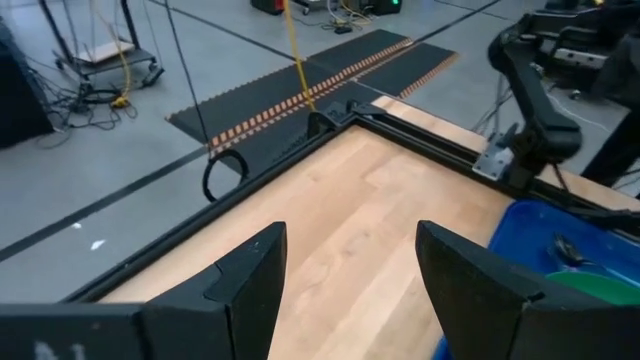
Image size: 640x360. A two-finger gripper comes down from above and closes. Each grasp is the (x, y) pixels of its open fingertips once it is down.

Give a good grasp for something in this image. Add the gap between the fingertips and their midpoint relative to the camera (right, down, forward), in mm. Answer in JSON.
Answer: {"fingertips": [[544, 244], [584, 252]], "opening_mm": 64, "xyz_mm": [401, 109, 530]}

